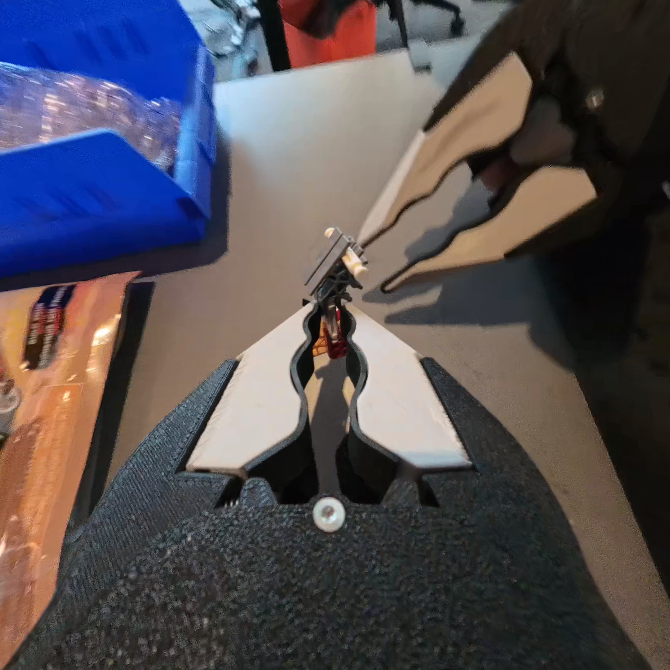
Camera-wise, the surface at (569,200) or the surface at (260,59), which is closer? surface at (569,200)
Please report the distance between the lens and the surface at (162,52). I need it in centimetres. 27.2
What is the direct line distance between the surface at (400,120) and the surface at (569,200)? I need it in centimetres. 22.1
